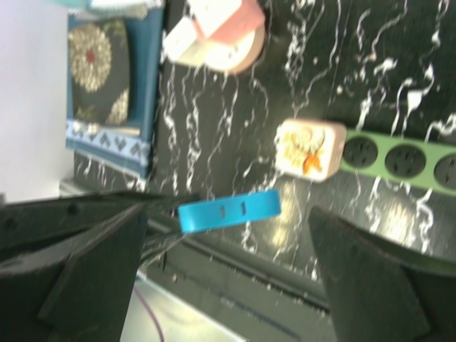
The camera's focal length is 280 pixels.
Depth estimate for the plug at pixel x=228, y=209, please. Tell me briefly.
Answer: I'd say 16 centimeters.
